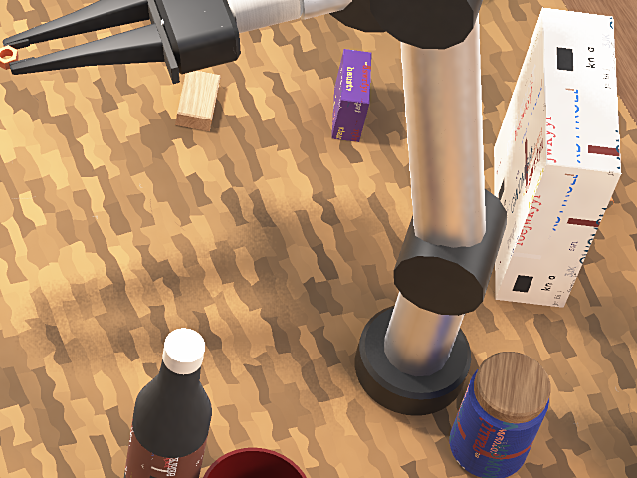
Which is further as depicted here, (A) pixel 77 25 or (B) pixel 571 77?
(B) pixel 571 77

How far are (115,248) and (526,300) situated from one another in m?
0.37

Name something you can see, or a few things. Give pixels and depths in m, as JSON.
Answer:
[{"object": "block", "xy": [198, 100], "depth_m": 2.012}, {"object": "jar", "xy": [500, 414], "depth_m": 1.764}]

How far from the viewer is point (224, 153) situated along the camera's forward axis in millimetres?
2006

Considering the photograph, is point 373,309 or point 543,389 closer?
point 543,389

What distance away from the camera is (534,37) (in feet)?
6.27

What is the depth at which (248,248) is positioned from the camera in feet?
6.39

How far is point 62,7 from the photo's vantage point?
2079 mm

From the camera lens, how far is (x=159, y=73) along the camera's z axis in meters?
2.05

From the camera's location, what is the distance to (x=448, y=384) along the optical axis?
1.85 m

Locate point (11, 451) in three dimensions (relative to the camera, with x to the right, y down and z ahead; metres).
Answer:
(-0.254, 0.176, 1.795)

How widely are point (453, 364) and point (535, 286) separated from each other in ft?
0.40

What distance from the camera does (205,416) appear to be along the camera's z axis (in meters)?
1.67

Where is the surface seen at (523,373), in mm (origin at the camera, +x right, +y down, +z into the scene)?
(168, 111, 1784)

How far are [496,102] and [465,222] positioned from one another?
0.43m

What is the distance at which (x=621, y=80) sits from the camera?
3352 millimetres

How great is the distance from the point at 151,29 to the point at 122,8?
3.4 centimetres
